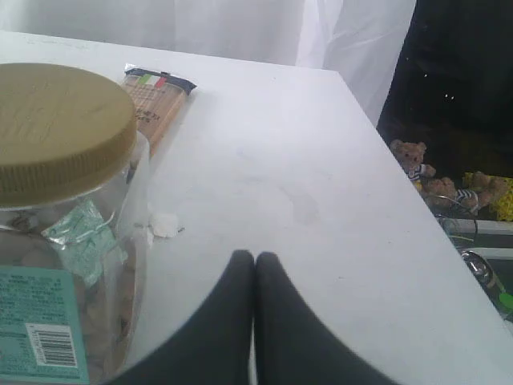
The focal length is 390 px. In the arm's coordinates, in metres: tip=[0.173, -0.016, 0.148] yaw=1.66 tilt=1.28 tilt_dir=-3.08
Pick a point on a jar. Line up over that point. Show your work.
Jar: pixel (74, 151)
Going straight down, the gripper lands: below the picture
Gap right in the picture: about -0.070 m
Gap up in the picture: about 0.049 m
Picture right, in the arm's axes = (cos(yaw), sin(yaw)) = (cos(1.66), sin(1.66)) = (-0.089, 0.996)
Picture up, in the arm's axes = (-sin(yaw), cos(yaw)) = (-0.996, -0.089)
Move = gap right * picture right + gap up * picture up = -0.070 * (-0.089, 0.996) + 0.049 * (-0.996, -0.089) = (-0.043, -0.074) m
Goal = tip + move = (0.173, -0.016) + (-0.043, -0.074) = (0.130, -0.090) m
Distance to move = sqrt((-0.043)^2 + (-0.074)^2) = 0.086 m
Lined up before the move (within 0.02 m)? 0.086 >= 0.02, so no
